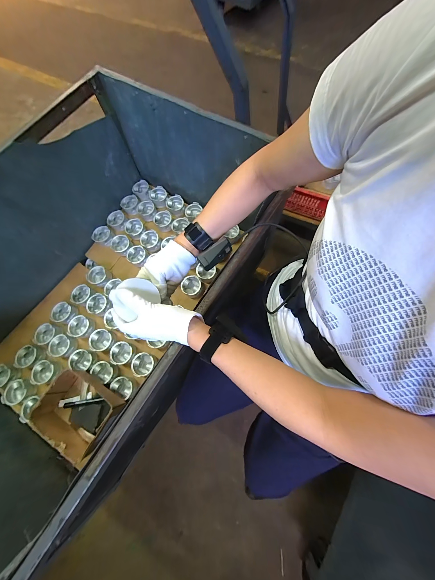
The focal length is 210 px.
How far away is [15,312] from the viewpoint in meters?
0.81

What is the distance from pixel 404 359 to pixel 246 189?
1.061 ft

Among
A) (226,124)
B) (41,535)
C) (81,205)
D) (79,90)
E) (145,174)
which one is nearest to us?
(41,535)

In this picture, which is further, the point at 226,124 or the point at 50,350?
the point at 50,350

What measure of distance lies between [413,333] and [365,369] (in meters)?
0.06

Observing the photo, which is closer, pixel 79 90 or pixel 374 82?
pixel 374 82

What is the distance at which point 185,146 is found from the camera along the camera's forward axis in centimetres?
70.2

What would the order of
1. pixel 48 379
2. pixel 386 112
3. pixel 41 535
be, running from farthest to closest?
pixel 48 379 → pixel 41 535 → pixel 386 112

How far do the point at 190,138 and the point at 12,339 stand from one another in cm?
100.5

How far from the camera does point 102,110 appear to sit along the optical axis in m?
0.69

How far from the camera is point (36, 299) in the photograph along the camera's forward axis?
0.86 meters

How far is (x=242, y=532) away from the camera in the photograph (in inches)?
30.47

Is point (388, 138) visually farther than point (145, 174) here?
No

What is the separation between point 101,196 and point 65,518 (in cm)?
98.1

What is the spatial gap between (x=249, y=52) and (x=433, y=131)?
231.5 centimetres

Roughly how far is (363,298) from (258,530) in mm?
1068

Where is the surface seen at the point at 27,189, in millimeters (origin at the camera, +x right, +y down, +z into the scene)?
(-587, -312, 640)

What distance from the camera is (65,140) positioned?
2.147ft

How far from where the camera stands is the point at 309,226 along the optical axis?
1.03 metres

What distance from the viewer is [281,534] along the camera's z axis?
0.77m

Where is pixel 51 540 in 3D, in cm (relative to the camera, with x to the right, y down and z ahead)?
(-24.3, 36.5, 30.2)

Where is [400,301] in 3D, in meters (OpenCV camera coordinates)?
(0.153, 0.010, 0.172)

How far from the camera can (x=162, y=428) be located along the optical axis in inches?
36.65
